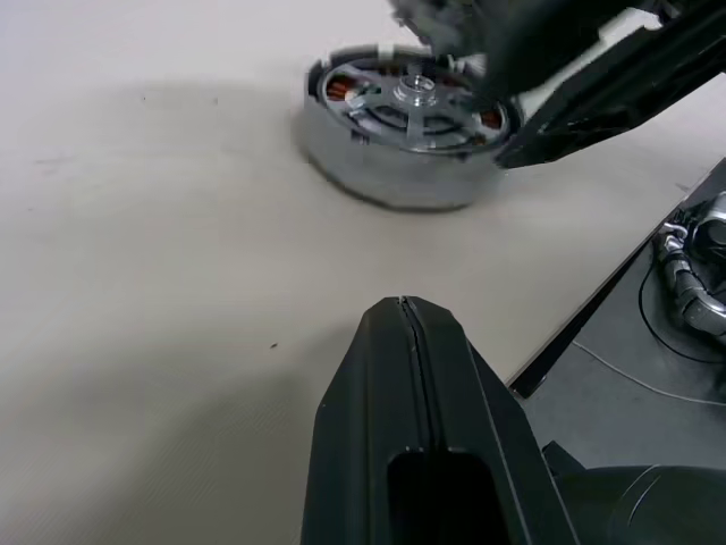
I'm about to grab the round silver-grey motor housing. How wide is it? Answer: 80 millimetres.
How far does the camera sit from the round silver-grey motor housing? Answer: 176 millimetres.
